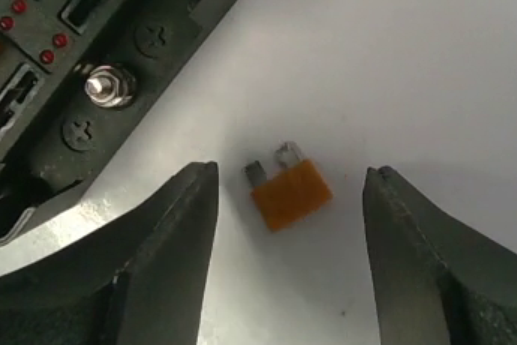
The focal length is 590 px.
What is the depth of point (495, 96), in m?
0.153
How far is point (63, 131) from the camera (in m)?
0.148
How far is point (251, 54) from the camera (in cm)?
15.7
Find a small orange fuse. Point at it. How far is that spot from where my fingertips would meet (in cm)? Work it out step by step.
Where the fingertips would meet: at (278, 177), depth ~ 14.9 cm
Small orange fuse: at (288, 198), depth ~ 15.6 cm
Forward = object depth - fingertip depth = 15.6 - 14.9 = 0.7 cm
Right of the fingertips ~ 0.2 cm
Down from the fingertips ~ 0.7 cm
Distance = sqrt(forward**2 + right**2 + down**2) = sqrt(0.7**2 + 0.2**2 + 0.7**2) = 1.0 cm
